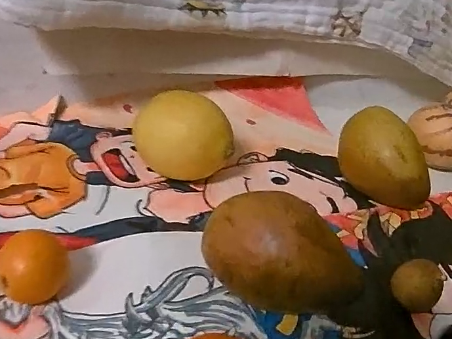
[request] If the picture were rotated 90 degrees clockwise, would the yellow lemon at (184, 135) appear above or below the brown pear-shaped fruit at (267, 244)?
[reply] above
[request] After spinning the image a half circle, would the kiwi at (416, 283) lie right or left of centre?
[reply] left
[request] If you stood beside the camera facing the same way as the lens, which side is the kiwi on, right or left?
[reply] right
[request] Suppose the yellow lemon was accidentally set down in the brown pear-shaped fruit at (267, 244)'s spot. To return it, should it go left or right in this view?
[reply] left
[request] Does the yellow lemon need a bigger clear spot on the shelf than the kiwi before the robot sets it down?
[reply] yes
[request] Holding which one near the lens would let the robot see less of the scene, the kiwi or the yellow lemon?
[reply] the yellow lemon
